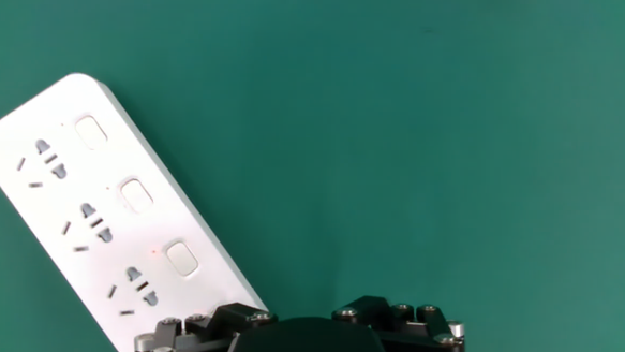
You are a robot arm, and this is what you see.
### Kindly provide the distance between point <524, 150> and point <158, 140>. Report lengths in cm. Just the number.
22.8

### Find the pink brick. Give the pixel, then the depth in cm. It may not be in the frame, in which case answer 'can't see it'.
can't see it

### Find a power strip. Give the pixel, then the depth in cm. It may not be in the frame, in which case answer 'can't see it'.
<103, 210>, 26.4 centimetres

